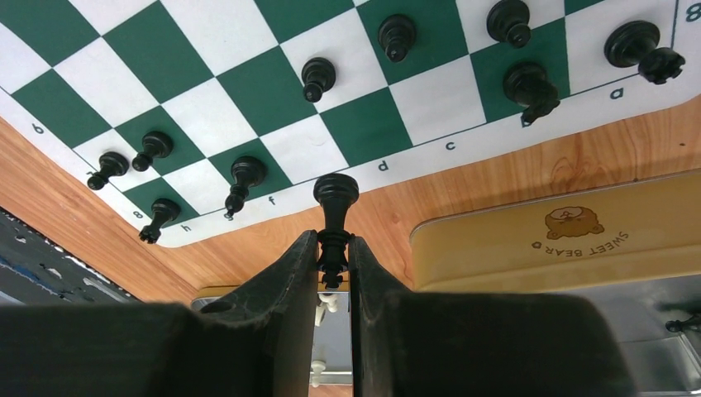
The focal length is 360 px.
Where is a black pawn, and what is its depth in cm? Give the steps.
Location: (112, 161)
Opposite edges: (88, 180), (124, 157)
Span in pixels = sqrt((124 - 88)^2 + (180 - 157)^2) = 43 px
Actual span ≈ 2.3 cm
Distance from the camera = focal length * actual span / span in pixels = 360 * 2.3 / 43 = 19.3 cm
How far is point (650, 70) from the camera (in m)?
0.124
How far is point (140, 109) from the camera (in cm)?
18.5
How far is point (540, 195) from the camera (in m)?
0.203
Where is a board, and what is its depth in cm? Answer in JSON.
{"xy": [120, 70], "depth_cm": 17.1}
